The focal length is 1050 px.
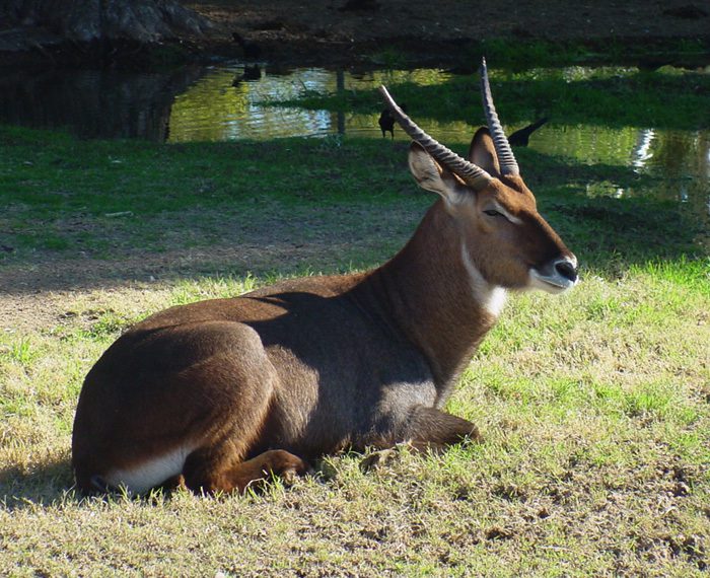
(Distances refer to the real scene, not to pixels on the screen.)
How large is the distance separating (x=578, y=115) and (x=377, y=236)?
23.1ft

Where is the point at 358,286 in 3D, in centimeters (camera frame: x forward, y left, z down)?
(524, -2, -1)

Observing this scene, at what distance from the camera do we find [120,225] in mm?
8695

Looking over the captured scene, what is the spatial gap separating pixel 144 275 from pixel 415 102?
8536 millimetres

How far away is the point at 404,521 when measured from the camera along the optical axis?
13.7 ft

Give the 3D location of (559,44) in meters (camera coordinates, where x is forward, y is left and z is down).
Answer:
(22.09, -4.29, -5.14)

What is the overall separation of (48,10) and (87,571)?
813 inches

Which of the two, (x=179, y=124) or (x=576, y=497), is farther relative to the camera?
(x=179, y=124)

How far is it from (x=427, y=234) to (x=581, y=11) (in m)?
21.7

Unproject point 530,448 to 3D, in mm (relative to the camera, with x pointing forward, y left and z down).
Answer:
(4781, -799, 725)

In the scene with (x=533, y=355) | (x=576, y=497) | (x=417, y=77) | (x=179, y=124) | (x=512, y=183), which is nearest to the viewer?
(x=576, y=497)

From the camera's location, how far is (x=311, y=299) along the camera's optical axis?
16.5 ft

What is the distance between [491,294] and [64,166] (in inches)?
276

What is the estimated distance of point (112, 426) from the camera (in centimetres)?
430

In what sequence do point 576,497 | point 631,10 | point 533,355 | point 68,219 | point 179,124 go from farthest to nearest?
point 631,10, point 179,124, point 68,219, point 533,355, point 576,497

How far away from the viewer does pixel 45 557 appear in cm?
387

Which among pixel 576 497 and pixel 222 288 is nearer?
pixel 576 497

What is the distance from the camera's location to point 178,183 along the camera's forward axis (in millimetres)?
10203

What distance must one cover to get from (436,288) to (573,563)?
5.53 feet

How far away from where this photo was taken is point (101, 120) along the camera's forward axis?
596 inches

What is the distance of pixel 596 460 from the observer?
461 cm

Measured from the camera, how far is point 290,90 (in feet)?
57.7

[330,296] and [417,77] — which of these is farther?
[417,77]
